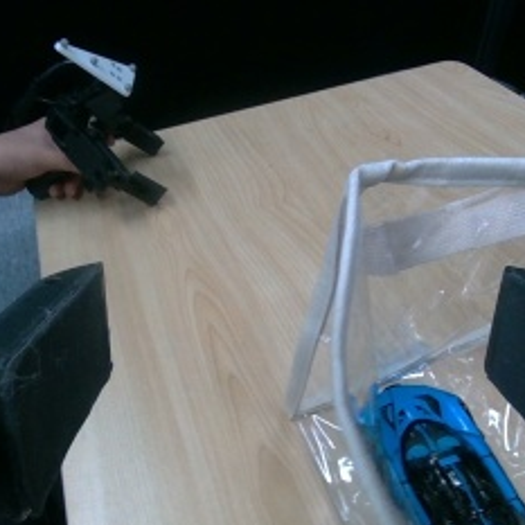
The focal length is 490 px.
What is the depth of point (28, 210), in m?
1.53
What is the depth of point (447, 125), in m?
0.58
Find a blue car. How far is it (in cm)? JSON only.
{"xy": [438, 458], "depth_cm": 28.0}
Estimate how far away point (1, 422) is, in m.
0.06
